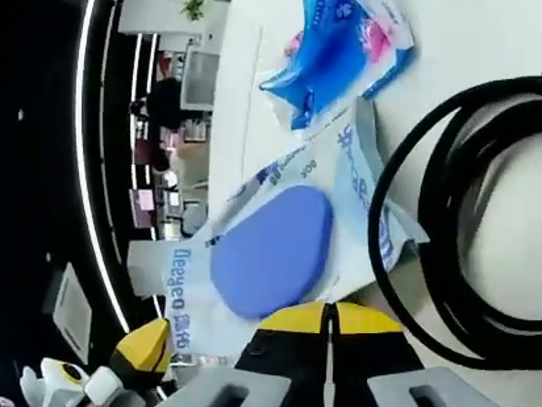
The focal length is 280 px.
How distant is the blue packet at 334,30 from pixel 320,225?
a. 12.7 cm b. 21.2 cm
a
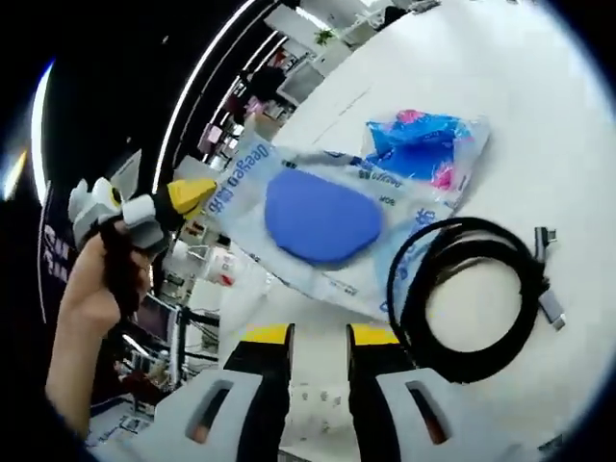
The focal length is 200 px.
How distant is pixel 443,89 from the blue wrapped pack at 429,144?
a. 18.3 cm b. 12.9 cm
b
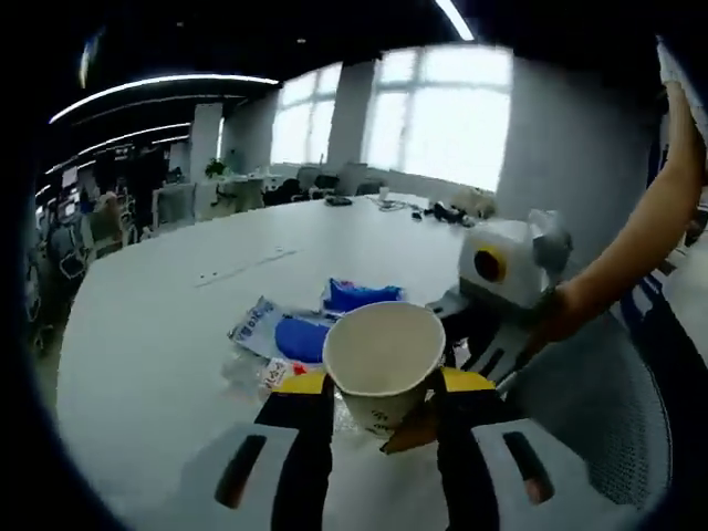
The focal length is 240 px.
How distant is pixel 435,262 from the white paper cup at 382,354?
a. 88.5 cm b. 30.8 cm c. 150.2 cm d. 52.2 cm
d
